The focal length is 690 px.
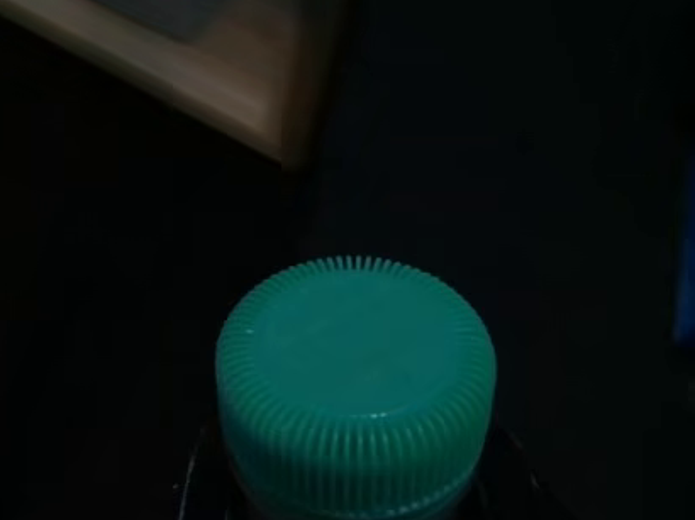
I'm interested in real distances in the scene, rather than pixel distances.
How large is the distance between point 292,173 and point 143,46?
0.16 m

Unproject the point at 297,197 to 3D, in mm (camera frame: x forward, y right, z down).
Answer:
(563, -42, -51)

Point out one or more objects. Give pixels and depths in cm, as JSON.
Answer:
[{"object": "green cap", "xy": [353, 385], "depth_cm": 6.7}]

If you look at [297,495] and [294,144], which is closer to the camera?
[297,495]

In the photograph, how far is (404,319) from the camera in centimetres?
7.5

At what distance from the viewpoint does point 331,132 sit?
574 millimetres

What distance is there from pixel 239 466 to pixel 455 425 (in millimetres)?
23

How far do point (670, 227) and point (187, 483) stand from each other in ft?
1.99

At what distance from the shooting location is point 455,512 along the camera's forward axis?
0.08 metres

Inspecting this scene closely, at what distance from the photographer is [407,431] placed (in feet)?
0.21

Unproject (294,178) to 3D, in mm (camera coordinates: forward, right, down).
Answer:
(565, -45, -66)

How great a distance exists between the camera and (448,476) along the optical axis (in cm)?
6.9

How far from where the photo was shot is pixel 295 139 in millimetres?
554

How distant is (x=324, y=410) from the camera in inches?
2.55

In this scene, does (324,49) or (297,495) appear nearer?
(297,495)

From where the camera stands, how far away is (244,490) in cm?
7.3

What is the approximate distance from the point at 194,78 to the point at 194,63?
1.3 cm

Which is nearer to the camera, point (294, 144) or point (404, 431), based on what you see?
point (404, 431)
